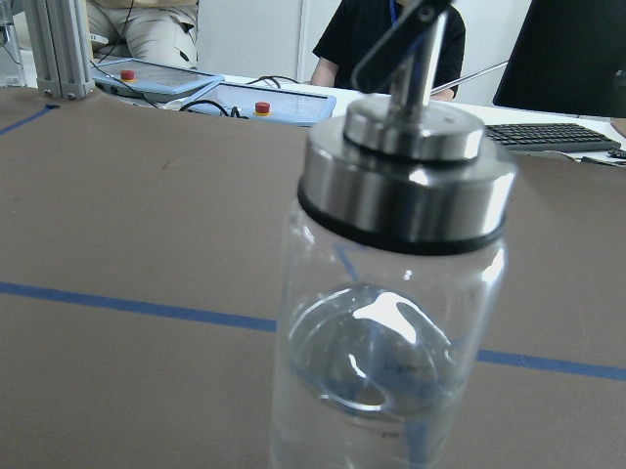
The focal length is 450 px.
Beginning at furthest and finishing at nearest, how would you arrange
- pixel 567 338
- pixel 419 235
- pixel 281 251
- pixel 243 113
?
pixel 243 113 > pixel 281 251 > pixel 567 338 > pixel 419 235

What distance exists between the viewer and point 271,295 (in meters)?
0.315

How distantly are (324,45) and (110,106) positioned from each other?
3.670 feet

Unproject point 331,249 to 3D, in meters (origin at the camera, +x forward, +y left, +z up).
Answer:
(0.118, -0.004, -0.004)

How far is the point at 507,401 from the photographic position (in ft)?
0.841

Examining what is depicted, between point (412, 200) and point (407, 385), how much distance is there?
2.79 inches

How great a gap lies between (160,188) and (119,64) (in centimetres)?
84.5

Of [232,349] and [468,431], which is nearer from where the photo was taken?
[468,431]

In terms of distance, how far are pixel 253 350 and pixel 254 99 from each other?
818mm

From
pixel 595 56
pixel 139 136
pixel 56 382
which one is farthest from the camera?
pixel 595 56

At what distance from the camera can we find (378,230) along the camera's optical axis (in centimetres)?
9.8

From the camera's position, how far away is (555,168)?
59.3 centimetres

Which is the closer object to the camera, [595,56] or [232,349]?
[232,349]

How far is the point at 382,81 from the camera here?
10.1 cm

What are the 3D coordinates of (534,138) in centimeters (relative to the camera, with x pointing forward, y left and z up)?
(97.6, -47.6, 20.5)

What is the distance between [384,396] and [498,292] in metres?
0.234

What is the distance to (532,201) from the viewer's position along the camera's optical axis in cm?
49.5

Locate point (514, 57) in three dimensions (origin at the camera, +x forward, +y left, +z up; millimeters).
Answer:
(660, -292, 257)

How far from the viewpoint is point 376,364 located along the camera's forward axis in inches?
5.25

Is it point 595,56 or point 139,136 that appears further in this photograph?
point 595,56

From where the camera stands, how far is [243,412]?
0.232 metres

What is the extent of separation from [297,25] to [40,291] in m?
2.319

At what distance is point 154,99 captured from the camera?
969 millimetres
